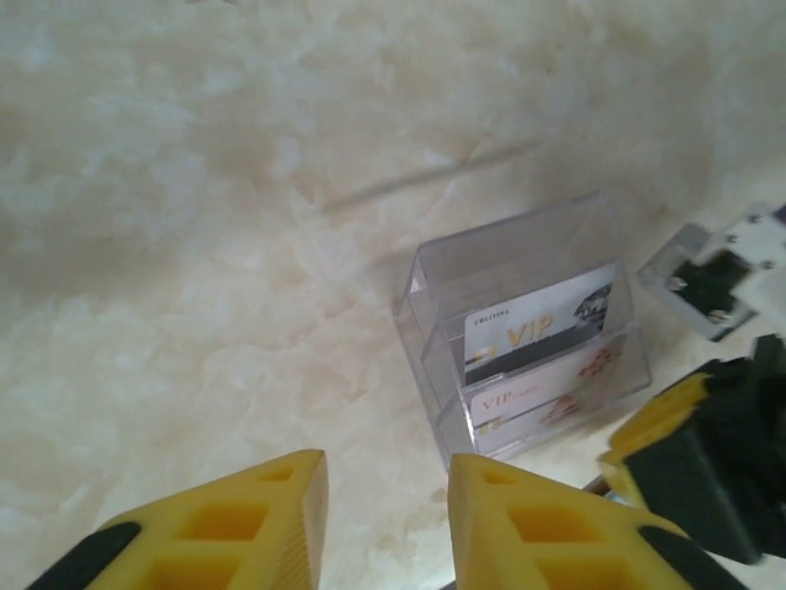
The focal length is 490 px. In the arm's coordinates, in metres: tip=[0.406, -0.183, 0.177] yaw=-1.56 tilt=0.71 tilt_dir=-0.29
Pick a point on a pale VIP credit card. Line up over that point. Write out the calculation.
Pale VIP credit card: pixel (511, 334)
Where the gripper would land: (311, 431)
Offset right in the picture: about 0.090 m
Offset up in the picture: about 0.047 m
Picture right, in the arm's axes = (cos(yaw), sin(yaw)) = (cos(-1.56), sin(-1.56)) = (0.011, -1.000)
Picture up, in the arm's axes = (-sin(yaw), cos(yaw)) = (1.000, 0.011)
Move = offset right * picture right + offset up * picture up = 0.090 * (0.011, -1.000) + 0.047 * (1.000, 0.011) = (0.048, -0.089) m
Goal = tip + move = (0.406, -0.183) + (0.048, -0.089) = (0.454, -0.272) m
Distance to move = sqrt(0.048^2 + (-0.089)^2) = 0.101 m
Lined up already (within 0.02 m)? 0.101 >= 0.02, so no
